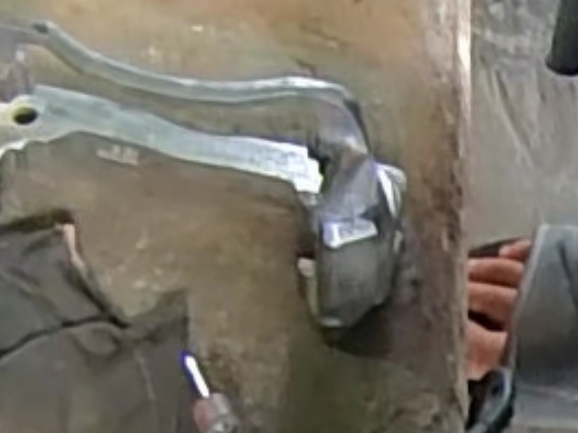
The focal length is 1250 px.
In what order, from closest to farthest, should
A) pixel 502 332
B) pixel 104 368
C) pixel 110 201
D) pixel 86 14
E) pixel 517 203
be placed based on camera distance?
pixel 104 368, pixel 110 201, pixel 86 14, pixel 502 332, pixel 517 203

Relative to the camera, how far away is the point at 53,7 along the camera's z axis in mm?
587

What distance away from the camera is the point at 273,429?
0.467 m

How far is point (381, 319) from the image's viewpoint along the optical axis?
48.6 cm

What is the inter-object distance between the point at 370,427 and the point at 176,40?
8.14 inches

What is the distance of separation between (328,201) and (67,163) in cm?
13.7

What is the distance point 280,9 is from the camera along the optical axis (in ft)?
1.887

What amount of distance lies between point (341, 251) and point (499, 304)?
0.276 m

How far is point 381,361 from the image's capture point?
0.480 metres

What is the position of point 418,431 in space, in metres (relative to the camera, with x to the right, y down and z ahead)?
(0.048, 0.080, 0.471)

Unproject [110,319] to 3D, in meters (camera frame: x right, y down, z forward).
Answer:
(-0.068, 0.039, 0.492)

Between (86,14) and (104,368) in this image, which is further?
(86,14)

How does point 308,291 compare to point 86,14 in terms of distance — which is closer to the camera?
point 308,291

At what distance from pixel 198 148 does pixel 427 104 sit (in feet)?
0.342

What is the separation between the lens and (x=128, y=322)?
496 mm

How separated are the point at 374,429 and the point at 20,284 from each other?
0.148 meters

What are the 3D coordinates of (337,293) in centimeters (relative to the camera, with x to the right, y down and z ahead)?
(1.8, 2.8, 46.7)

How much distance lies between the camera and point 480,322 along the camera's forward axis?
70.5 cm

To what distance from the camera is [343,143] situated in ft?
1.504

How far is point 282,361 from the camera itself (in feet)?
1.581

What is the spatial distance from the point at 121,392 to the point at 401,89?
18.0cm

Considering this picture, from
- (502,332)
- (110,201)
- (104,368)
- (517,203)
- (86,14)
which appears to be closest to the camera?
(104,368)
